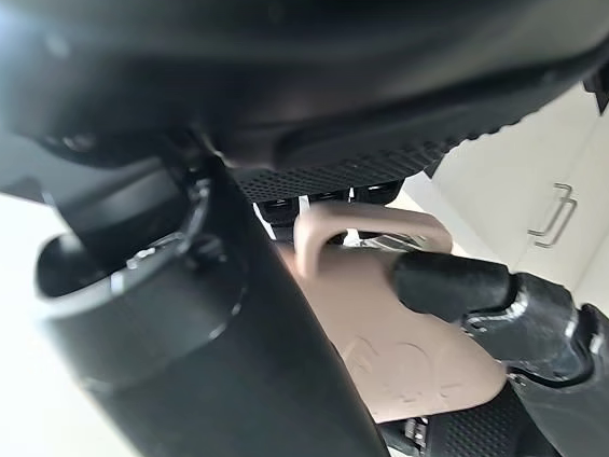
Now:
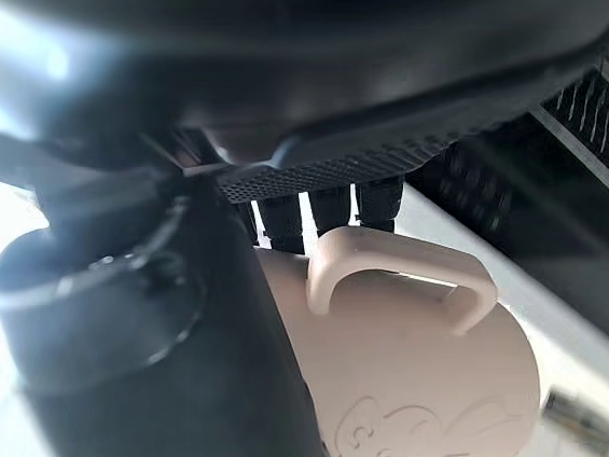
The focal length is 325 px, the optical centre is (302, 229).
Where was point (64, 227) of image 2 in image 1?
moved
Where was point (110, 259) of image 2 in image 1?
moved
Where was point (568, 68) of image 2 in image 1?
on the gripper
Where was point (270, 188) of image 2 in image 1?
on the gripper
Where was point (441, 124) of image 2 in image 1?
on the gripper
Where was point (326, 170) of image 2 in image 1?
on the gripper
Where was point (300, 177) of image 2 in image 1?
on the gripper
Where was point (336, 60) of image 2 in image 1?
on the gripper
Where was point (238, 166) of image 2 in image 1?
on the gripper
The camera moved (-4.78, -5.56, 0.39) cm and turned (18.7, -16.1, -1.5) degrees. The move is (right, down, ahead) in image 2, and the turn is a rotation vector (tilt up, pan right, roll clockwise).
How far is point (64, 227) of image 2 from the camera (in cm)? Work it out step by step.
Match in image 1: it moved, so can't triangulate
Estimated depth ≈ 5.4 cm
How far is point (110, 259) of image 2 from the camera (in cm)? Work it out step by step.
Match in image 1: it moved, so can't triangulate
Estimated depth ≈ 5.2 cm
